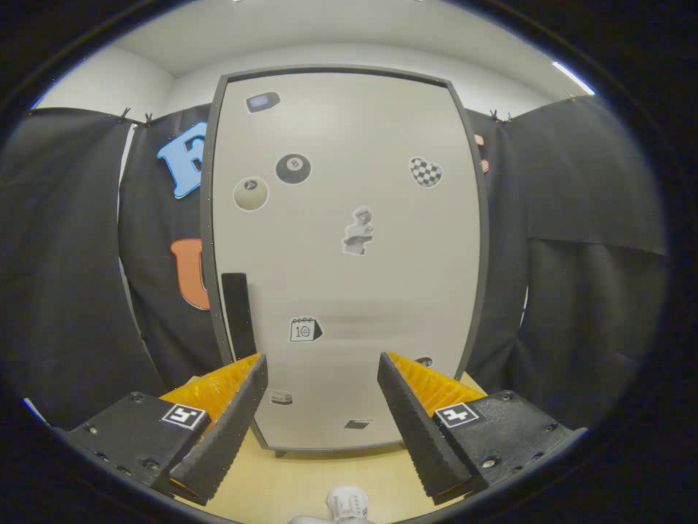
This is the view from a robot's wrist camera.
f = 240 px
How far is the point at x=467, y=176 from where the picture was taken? ~11.4 in
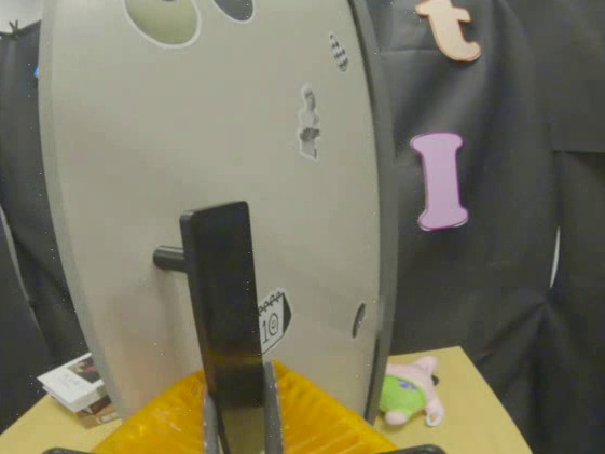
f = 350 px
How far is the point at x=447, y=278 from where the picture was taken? ~43.8 in
